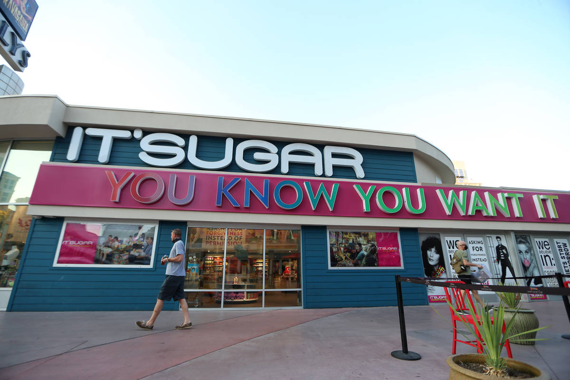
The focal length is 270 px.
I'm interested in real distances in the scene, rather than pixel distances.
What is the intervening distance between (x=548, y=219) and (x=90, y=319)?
13.9 meters

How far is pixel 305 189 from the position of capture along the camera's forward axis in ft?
26.7

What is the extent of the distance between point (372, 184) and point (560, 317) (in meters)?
5.28

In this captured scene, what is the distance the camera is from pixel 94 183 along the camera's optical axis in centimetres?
731

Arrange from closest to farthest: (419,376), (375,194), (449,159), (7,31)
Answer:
(419,376)
(7,31)
(375,194)
(449,159)

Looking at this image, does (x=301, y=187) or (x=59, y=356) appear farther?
(x=301, y=187)

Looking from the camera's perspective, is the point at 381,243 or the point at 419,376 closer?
the point at 419,376

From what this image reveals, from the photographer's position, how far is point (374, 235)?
8.55 metres

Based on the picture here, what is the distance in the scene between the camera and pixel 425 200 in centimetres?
877

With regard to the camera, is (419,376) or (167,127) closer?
(419,376)

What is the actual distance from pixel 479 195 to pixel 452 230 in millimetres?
1511

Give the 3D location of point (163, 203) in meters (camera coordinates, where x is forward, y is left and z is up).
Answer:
(7.41, 3.29, -0.37)

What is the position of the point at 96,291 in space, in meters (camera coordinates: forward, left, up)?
(7.00, 4.81, -2.60)

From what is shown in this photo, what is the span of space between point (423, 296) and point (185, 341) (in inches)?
279

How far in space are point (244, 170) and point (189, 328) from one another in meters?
4.60

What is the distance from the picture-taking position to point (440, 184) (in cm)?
912

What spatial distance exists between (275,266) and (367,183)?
149 inches

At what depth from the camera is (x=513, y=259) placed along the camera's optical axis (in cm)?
928

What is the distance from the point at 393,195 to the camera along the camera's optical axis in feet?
28.3

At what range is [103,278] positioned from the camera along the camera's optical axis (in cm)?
709

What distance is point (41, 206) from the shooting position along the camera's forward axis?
23.0ft

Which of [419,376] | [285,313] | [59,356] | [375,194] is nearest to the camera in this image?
[419,376]

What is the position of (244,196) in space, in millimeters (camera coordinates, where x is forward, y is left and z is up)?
(7746, 1149, -181)
